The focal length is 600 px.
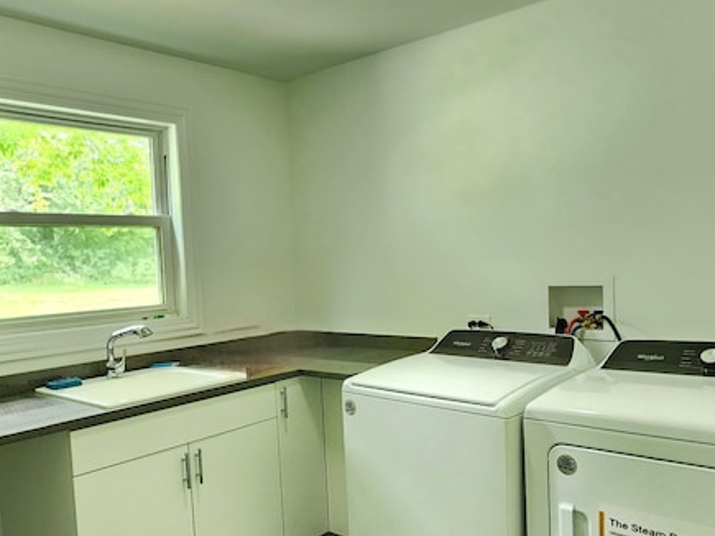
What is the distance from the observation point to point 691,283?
220 cm

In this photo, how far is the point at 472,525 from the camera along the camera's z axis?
6.11 feet

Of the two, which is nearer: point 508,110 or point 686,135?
point 686,135

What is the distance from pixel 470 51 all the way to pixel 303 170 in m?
1.08

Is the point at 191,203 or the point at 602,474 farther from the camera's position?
the point at 191,203

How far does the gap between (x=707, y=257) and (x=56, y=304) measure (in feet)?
8.05

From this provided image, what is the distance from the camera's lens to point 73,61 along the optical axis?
2.43m

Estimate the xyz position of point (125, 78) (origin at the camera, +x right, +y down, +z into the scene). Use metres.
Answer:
(-1.01, -0.82, 2.61)

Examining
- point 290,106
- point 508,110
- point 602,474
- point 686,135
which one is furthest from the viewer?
point 290,106

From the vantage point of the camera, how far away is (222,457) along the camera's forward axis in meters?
2.27

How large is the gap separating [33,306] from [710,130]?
8.39 feet

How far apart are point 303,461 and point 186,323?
846 millimetres

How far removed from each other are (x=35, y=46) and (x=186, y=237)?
0.98 meters

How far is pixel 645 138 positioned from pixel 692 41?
33cm

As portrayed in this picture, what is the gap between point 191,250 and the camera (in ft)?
9.36

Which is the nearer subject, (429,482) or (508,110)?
(429,482)

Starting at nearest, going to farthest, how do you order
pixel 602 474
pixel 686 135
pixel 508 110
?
pixel 602 474 → pixel 686 135 → pixel 508 110

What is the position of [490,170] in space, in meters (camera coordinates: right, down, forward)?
(0.56, -0.41, 2.67)

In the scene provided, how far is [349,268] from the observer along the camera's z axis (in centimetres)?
315

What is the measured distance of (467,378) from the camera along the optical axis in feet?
6.86

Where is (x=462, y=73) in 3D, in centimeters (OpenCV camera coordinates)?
(45, -83, 273)

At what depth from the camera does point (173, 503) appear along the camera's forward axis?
208cm

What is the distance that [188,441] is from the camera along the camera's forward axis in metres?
2.15
